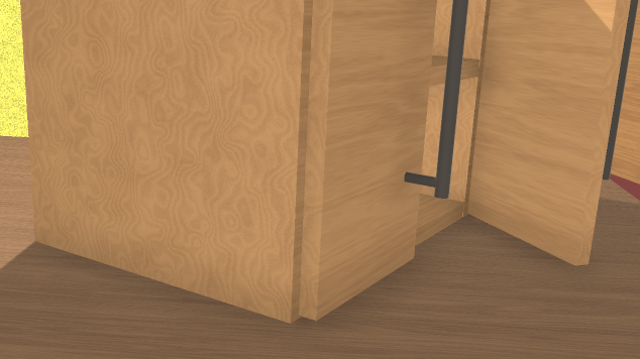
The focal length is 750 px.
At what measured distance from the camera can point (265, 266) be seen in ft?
1.64

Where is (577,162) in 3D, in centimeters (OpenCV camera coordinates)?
(20.9, -1.3, 61.7)

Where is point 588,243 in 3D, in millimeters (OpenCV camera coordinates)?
(221, 53, 625)

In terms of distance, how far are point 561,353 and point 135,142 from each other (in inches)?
12.73

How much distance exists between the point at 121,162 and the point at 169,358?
172mm

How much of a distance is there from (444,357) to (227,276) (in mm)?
158

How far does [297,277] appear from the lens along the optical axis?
19.43 inches

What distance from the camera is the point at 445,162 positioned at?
0.56 meters

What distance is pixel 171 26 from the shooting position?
502 mm

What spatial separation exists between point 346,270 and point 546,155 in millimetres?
233

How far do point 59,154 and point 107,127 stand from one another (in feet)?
0.21

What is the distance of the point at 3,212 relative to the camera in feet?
2.29

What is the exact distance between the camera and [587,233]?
0.62 meters

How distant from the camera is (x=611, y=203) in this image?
837mm

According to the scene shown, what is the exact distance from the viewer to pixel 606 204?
831 millimetres

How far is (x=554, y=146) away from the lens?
641mm

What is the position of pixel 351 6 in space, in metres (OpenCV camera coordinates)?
(0.019, -0.106, 0.465)
